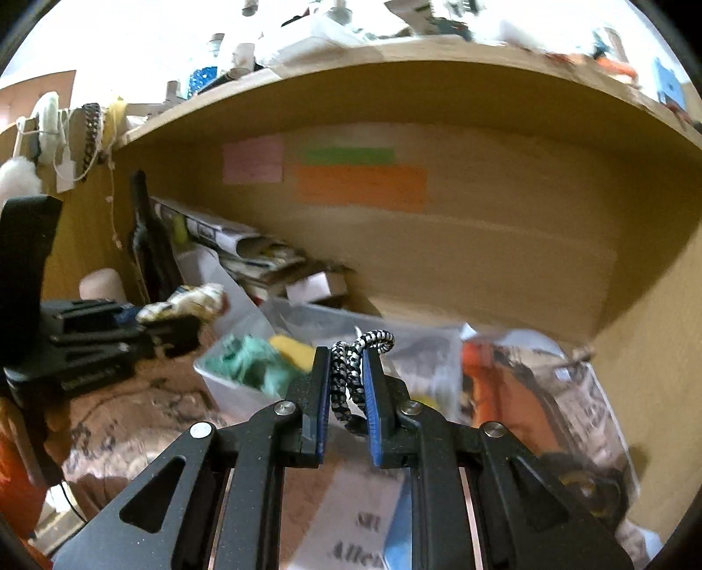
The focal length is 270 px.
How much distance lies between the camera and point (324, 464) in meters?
0.218

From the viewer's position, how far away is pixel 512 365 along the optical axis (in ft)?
1.187

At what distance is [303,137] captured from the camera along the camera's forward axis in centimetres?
37.7

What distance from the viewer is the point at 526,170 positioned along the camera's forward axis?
0.268 metres

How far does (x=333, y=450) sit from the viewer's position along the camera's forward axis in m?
0.223

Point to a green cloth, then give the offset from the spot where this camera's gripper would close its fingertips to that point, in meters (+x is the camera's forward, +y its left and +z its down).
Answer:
(249, 364), offset (0.106, 0.089, 0.032)

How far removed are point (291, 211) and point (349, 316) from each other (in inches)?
8.58

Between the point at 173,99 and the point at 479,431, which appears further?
the point at 173,99

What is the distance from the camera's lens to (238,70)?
158 mm

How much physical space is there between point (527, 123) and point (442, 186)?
0.149 m

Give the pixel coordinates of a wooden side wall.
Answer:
[657,351]

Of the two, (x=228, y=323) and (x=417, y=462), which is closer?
(x=417, y=462)

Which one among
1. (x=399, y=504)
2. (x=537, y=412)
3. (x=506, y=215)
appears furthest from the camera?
(x=506, y=215)

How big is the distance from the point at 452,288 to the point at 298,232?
0.268m

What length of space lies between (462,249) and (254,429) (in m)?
0.357

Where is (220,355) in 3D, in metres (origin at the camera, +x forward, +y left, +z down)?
(0.259, 0.130, 0.069)

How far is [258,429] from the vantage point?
0.068m

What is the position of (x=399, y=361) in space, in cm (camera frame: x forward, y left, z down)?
(36.1, -7.7, 9.8)

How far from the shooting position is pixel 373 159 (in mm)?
352
